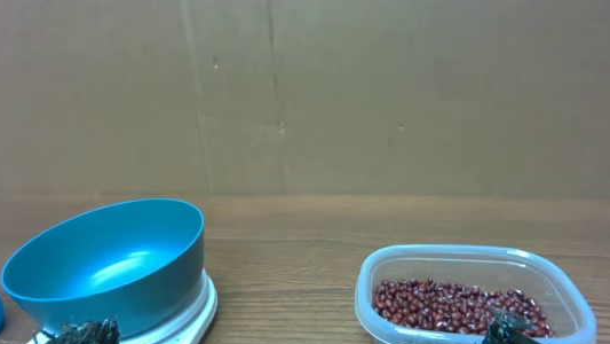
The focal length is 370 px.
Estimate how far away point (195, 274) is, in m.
0.33
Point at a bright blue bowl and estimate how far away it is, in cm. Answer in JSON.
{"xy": [111, 265], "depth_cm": 39.5}
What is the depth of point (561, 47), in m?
0.49
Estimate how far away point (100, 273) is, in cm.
38.6
